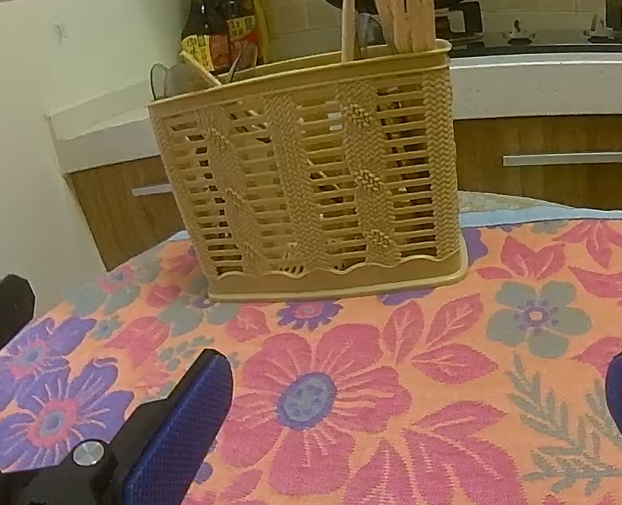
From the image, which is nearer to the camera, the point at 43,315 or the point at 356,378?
the point at 356,378

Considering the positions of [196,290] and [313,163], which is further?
[196,290]

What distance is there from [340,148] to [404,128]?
37 mm

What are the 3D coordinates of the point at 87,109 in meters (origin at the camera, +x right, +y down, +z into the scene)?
(-0.381, -0.222, 0.674)

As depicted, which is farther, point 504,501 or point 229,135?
point 229,135

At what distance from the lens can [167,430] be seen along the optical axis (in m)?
0.081

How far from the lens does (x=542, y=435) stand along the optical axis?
0.169 meters

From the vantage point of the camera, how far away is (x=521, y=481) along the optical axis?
0.508 ft

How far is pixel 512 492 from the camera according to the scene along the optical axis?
0.152 m

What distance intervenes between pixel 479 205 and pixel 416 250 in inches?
4.72

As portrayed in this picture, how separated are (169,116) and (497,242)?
0.238m

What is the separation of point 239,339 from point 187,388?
0.640 ft

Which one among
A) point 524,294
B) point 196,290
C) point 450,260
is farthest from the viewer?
point 196,290

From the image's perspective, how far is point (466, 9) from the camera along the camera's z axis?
24.32 inches

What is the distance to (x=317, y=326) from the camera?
281 millimetres

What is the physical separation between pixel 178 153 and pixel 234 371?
136 millimetres

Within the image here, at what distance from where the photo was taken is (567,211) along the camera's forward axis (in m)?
0.319

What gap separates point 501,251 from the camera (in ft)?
0.980

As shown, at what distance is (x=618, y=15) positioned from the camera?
0.523m

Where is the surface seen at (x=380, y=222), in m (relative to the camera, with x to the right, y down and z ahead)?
(0.041, -0.018, 0.273)

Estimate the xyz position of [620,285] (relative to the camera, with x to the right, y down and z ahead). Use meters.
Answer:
(0.185, 0.022, 0.233)

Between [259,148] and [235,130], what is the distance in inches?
0.69

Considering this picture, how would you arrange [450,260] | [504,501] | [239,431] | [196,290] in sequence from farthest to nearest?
[196,290] > [450,260] > [239,431] > [504,501]
